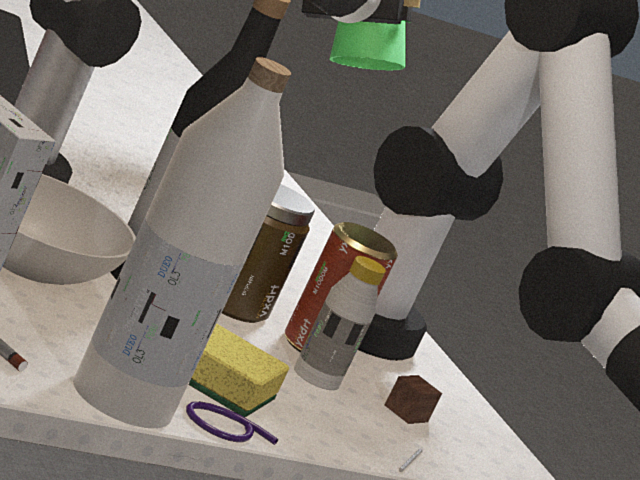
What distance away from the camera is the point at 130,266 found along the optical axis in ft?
6.29

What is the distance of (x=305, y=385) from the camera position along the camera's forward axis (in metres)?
2.17

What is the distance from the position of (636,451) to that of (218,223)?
3.03 m

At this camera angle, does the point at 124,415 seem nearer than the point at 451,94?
Yes

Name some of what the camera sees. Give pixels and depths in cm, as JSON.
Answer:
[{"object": "bottle", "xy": [187, 255], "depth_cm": 188.7}]

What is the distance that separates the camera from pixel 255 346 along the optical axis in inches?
83.05

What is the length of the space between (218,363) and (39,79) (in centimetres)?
38.6

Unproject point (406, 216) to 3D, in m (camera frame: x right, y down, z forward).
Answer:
(0.083, -0.023, 2.293)

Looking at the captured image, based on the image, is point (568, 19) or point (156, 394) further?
point (568, 19)

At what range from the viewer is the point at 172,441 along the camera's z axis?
1.95 metres

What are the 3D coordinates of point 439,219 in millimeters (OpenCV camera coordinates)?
(115, -20, 2294)

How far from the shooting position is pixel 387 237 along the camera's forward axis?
7.563 feet

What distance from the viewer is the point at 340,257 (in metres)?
2.21

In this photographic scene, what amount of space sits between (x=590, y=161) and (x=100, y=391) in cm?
51.8

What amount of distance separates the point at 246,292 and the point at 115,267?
6.16 inches

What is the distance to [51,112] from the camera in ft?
7.47

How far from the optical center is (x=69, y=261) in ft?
6.81

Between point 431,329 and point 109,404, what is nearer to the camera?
point 109,404
